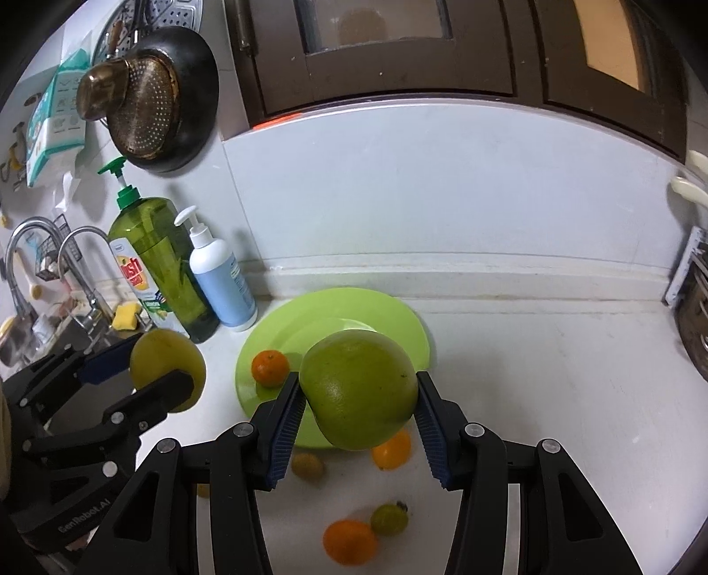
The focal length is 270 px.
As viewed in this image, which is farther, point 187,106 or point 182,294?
point 182,294

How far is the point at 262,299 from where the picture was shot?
423 mm

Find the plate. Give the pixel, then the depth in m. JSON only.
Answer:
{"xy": [398, 319], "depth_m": 0.320}

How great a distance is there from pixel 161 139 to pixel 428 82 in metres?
0.342

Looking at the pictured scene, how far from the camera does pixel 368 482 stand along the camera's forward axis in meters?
0.200

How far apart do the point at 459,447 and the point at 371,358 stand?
44 mm

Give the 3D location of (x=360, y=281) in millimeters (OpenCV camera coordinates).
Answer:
(4, -31, 370)

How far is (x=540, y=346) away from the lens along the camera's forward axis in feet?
0.892

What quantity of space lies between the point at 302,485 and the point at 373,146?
0.345m

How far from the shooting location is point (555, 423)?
0.656ft

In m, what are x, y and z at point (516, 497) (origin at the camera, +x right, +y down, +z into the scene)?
(0.136, 0.166, 0.159)

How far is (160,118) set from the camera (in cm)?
20.7

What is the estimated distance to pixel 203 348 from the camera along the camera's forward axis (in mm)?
357

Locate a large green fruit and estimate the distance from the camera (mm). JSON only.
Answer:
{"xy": [359, 392], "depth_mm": 90}

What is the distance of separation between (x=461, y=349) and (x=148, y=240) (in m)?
0.398

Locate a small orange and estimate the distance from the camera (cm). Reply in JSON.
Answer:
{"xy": [270, 367], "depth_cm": 26.7}

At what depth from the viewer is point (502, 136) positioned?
0.219 metres

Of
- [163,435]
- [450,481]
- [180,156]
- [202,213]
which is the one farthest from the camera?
[202,213]

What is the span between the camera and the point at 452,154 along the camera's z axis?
0.814 ft

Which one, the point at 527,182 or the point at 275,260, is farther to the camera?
the point at 275,260
